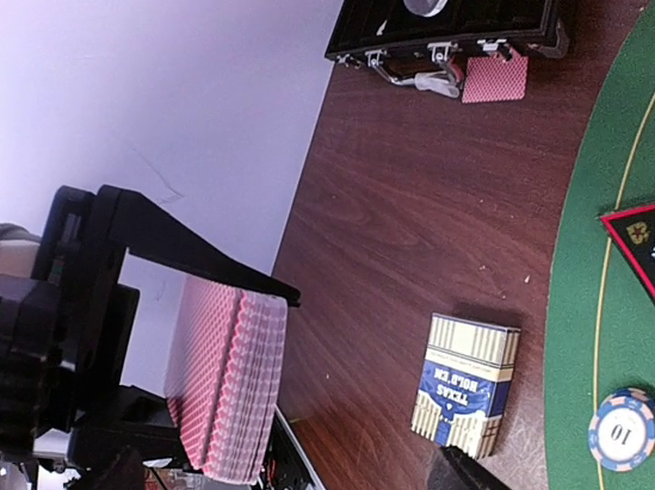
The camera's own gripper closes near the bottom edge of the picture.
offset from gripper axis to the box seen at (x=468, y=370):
right: 4.8 inches, down: 3.0 inches
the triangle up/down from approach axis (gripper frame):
up: 1.5 inches
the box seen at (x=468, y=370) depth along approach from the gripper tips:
5.1 inches
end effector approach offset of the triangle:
3.6 inches
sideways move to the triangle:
right: 7.2 inches
